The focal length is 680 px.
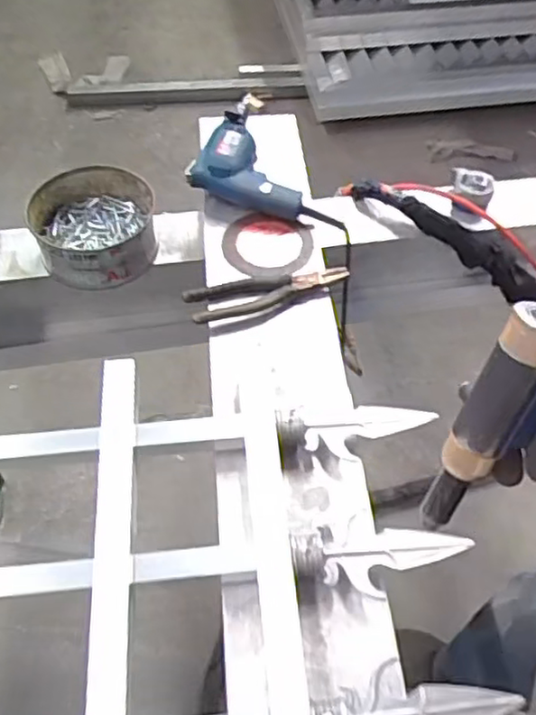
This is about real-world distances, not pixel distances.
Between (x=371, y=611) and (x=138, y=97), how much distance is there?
2.13 m

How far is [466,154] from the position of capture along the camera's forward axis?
6.773 feet

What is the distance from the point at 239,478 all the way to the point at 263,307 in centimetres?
22.0

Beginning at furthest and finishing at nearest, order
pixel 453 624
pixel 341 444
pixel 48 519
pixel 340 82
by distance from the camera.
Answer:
pixel 340 82, pixel 48 519, pixel 453 624, pixel 341 444

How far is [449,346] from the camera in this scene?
1.57 meters

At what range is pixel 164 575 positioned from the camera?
0.59 metres

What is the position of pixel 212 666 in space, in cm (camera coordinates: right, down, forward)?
(-9.6, 53.7, 118.0)

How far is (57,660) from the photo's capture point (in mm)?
1243

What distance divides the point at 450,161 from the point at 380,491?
1.15 m

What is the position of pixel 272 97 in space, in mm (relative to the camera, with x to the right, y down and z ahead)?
(14, -891, 2305)

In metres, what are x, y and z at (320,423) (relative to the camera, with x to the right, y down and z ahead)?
(0.054, 0.067, 0.694)

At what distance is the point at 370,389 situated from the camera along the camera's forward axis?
152.5 centimetres

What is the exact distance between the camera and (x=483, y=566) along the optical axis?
1.20 meters

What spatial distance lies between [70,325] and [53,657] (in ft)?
2.15

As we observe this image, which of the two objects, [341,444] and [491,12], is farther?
[491,12]

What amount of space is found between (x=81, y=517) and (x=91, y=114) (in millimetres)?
1481

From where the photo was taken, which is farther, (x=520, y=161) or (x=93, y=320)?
(x=520, y=161)

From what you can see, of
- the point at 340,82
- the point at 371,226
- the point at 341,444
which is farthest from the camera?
the point at 340,82

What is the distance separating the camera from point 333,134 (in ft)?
7.00

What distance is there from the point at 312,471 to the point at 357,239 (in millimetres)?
431

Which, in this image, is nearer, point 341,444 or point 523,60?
point 341,444

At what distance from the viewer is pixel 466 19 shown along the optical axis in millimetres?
2133

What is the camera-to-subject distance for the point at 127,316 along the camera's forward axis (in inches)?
39.57
